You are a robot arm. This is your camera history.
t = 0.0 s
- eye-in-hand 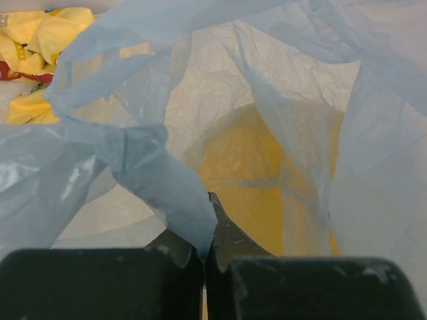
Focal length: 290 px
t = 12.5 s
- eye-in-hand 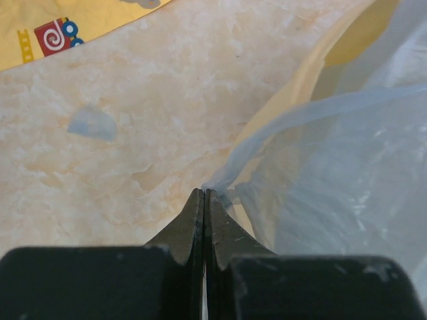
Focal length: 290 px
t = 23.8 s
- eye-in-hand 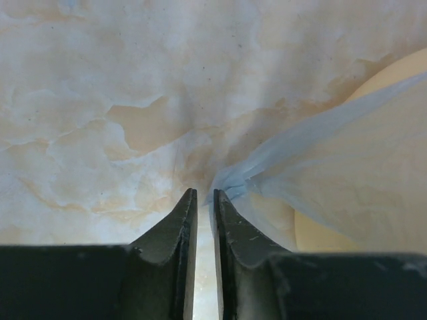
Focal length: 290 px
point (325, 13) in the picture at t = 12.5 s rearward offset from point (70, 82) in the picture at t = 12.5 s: 7.2cm
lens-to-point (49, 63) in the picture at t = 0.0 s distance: 46.1cm
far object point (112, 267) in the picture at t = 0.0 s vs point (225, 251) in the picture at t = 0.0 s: point (225, 251) in the picture at t = 0.0 s
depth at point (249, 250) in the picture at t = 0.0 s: 7.9cm
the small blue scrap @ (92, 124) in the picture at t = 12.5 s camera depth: 34.9cm
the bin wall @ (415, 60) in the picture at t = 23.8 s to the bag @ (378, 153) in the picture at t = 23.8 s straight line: 6.2cm
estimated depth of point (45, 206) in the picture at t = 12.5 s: 33.0cm
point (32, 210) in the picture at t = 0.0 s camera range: 15.2cm
